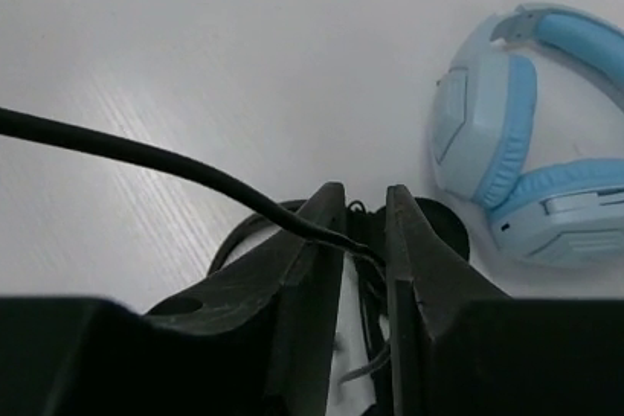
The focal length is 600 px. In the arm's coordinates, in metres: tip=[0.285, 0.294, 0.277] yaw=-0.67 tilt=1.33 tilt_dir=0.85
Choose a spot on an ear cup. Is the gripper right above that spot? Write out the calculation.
Ear cup: pixel (592, 174)
Spot straight below the gripper: (296, 327)
Offset right in the image ≈ 0.170 m
Offset up in the image ≈ 0.084 m
Image right, in the arm's axes = (cos(yaw), sin(yaw)) = (cos(-0.67), sin(-0.67)) = (0.784, -0.621)
Image up, in the arm's axes = (-sin(yaw), cos(yaw)) = (0.621, 0.784)
Move = offset right × image right + offset up × image up = 0.170 × (0.784, -0.621) + 0.084 × (0.621, 0.784) = (0.185, -0.040) m
New position = tip + move = (0.285, 0.294) + (0.185, -0.040) = (0.470, 0.254) m
Distance to move = √(0.185² + (-0.040)²) = 0.189 m
Lined up (within 0.02 m)? 0.189 ≥ 0.02, so no
